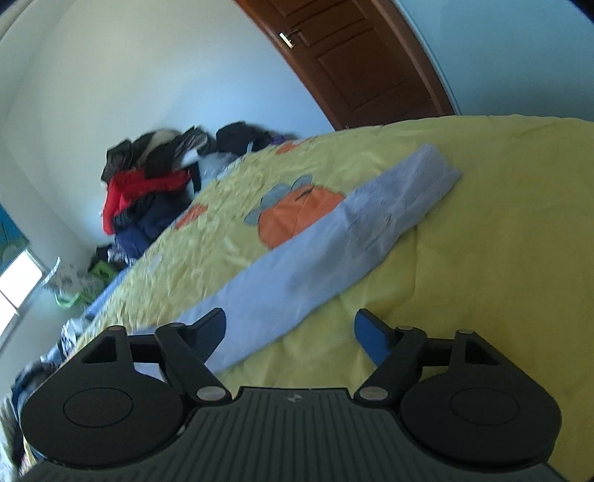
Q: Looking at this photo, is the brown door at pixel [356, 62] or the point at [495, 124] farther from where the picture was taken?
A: brown door at pixel [356, 62]
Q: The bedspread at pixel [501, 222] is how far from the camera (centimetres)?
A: 12.6
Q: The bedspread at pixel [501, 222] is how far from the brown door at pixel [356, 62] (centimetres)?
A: 202.8
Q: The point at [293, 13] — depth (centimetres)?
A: 141.8
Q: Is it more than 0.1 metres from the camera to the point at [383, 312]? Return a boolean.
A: true
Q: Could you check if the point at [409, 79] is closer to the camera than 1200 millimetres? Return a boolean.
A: false
